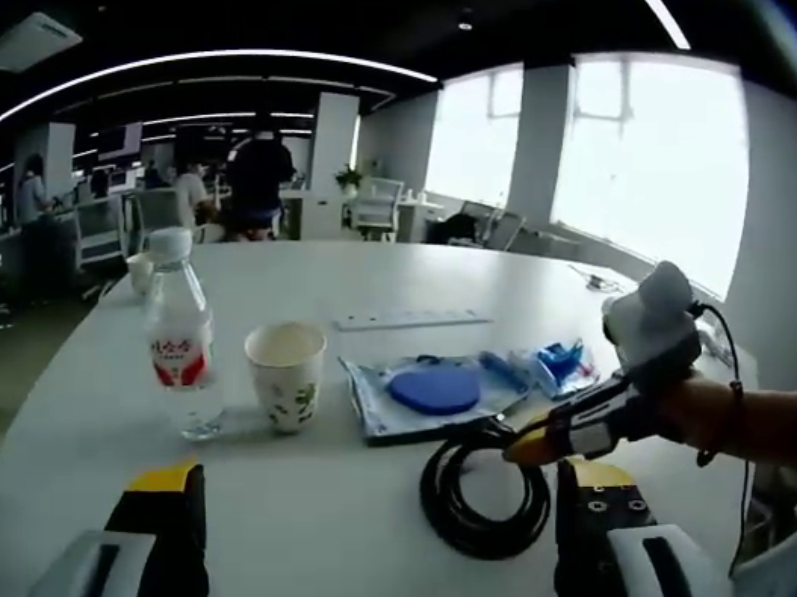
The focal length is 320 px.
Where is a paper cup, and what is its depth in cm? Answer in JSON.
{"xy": [285, 351], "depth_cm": 28.5}
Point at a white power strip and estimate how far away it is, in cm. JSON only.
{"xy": [392, 319], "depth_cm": 51.4}
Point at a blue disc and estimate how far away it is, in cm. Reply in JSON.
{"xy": [436, 392], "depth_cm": 33.2}
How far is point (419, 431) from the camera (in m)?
0.293
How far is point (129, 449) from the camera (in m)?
0.212
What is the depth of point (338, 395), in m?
0.330
